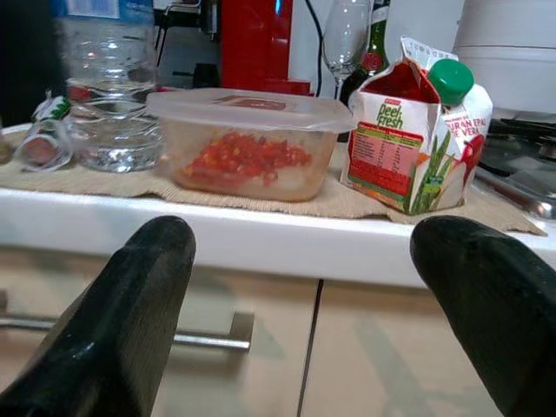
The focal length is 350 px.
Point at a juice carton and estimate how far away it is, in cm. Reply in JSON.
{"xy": [415, 145], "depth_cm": 22.0}
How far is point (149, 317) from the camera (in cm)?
6.7
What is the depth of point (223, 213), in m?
0.215
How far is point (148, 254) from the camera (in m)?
0.072
